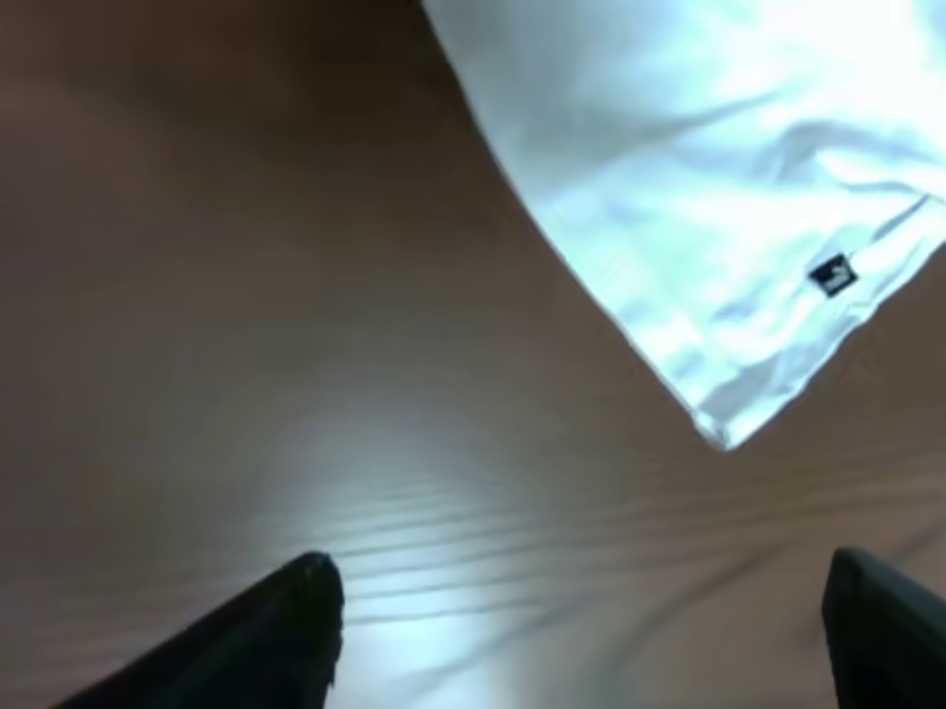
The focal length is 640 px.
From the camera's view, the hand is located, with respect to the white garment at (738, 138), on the left.
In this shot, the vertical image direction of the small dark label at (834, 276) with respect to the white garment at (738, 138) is down.
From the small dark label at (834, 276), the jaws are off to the left as seen in the photo.
